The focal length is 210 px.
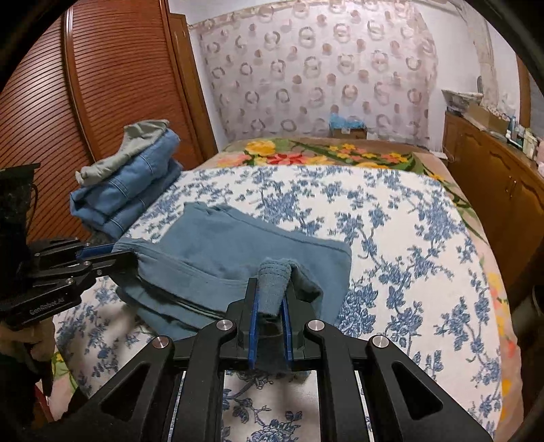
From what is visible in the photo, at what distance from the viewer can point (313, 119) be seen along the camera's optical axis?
6.185 feet

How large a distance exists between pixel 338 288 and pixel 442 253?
0.472 ft

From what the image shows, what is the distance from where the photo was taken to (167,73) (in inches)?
37.03

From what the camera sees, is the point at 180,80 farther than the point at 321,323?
Yes

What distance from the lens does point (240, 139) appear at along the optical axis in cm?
228.5

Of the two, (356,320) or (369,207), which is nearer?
(356,320)

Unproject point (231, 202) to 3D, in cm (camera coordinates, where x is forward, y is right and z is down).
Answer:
(35.2, -6.2, -5.4)

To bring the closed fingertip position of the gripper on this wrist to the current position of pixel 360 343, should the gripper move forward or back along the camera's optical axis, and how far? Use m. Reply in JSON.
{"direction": "back", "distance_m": 0.059}

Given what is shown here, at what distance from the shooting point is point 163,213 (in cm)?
38.1

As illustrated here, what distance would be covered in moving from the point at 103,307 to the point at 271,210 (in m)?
0.29

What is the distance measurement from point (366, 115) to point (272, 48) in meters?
1.11

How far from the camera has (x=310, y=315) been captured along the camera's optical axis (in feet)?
0.29

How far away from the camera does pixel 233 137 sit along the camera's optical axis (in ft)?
7.51

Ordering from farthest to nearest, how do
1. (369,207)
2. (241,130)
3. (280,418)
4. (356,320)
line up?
(241,130) → (369,207) → (356,320) → (280,418)

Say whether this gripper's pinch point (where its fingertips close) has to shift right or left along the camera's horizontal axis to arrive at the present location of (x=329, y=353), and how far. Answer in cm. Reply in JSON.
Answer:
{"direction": "right", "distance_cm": 1.9}

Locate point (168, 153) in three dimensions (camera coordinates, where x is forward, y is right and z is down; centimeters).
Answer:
(42.0, -22.3, -18.3)

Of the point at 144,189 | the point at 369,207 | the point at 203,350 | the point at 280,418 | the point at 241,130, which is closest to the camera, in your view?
the point at 203,350

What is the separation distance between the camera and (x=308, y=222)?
0.28 m

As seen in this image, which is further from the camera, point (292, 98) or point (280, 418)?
point (292, 98)

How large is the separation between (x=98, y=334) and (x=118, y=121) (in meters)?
1.01

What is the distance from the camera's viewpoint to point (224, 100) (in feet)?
6.55

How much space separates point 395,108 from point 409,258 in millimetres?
2047

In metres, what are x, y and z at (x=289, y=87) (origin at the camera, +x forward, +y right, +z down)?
(1.731, 0.199, -1.420)

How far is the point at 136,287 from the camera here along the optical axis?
18.3 cm

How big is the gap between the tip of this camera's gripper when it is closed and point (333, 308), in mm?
79

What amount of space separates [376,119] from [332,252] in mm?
2053

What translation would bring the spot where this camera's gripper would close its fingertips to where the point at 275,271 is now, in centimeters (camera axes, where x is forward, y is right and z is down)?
(-1.1, 0.2, -1.7)
